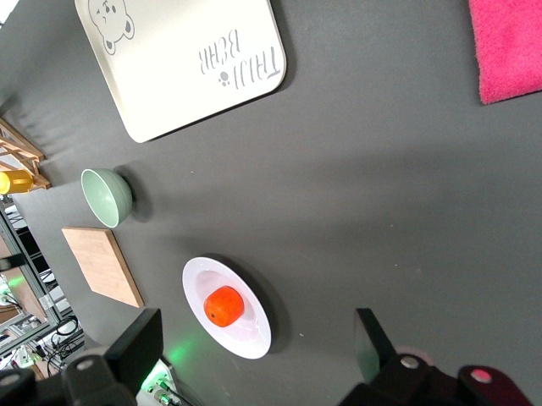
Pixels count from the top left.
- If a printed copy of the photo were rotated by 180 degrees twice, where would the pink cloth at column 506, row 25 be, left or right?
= right
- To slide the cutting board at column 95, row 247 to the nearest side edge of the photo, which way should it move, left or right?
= left
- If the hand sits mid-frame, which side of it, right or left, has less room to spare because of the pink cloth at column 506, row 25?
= right
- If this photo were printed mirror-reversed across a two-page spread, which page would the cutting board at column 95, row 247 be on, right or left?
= right
